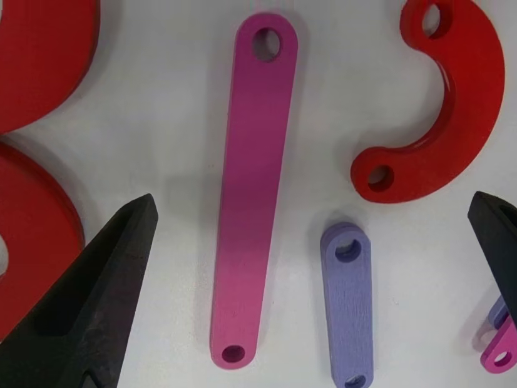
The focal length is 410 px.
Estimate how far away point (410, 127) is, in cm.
14.0
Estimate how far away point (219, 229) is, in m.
0.136
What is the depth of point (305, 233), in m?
0.150
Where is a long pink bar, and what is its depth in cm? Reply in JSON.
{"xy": [263, 77], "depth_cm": 11.7}
